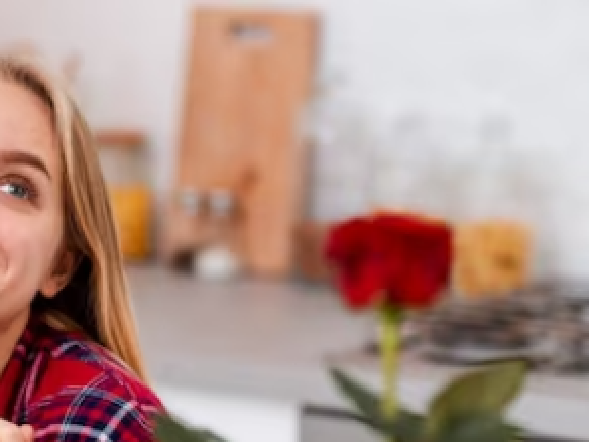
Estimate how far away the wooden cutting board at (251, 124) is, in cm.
395.8
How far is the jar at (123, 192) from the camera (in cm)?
413.3
